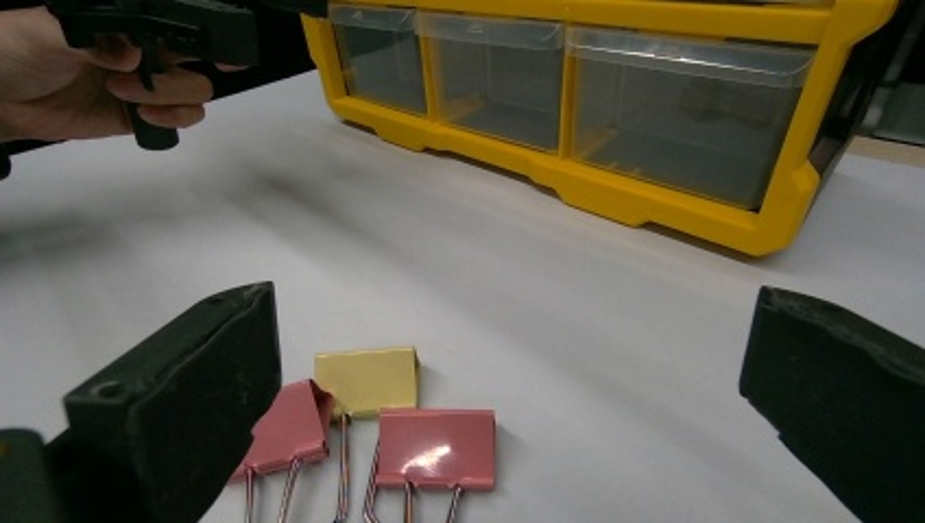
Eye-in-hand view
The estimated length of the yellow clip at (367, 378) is 3.9 centimeters.
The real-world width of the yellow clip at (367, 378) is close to 2.6 centimeters.
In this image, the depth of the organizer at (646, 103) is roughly 25.5 centimeters.
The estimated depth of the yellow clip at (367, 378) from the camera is 19.2 centimeters.
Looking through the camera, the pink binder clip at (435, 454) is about 16.7 centimeters away.
